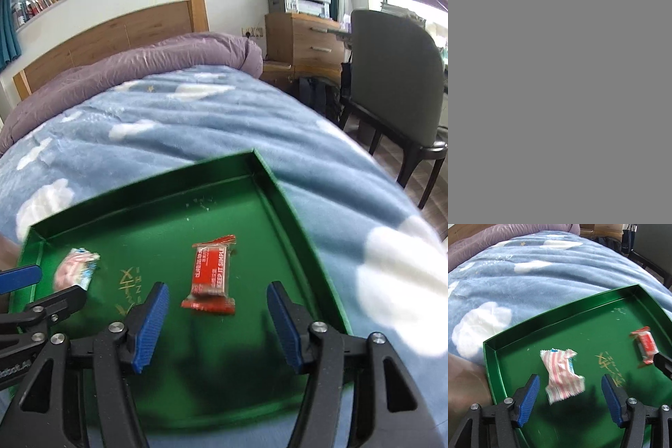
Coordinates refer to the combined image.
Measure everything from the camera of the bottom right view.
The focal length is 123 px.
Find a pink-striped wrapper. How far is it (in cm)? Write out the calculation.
Location: (562, 380)
Opposite edges: (559, 349), (567, 398)
Size in the image = sqrt((567 - 559)^2 + (398 - 349)^2) = 50 px
Actual size ≈ 6.1 cm
Depth = focal length * actual size / size in the image = 123 * 6.1 / 50 = 15.0 cm
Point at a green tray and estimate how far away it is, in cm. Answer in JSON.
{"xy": [533, 328], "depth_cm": 17.9}
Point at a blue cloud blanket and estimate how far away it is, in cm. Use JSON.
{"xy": [521, 282], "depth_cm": 23.6}
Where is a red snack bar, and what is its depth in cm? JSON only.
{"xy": [645, 345], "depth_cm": 15.8}
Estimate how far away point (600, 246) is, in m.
0.401
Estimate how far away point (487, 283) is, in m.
0.256
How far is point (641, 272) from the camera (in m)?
0.284
